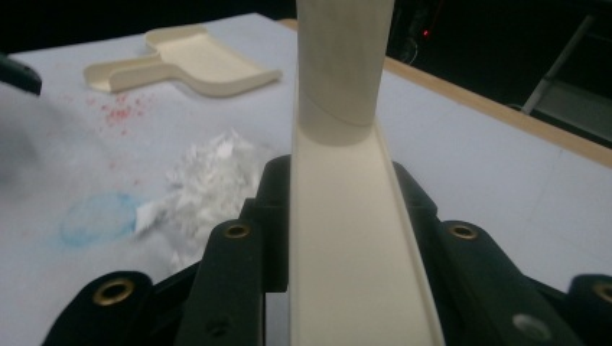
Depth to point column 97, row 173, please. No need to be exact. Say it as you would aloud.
twenty-four centimetres
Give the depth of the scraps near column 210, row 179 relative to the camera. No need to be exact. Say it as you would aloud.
twenty-four centimetres
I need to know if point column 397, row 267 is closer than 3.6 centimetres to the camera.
nope
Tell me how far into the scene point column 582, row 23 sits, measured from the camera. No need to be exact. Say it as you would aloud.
one hundred eighteen centimetres
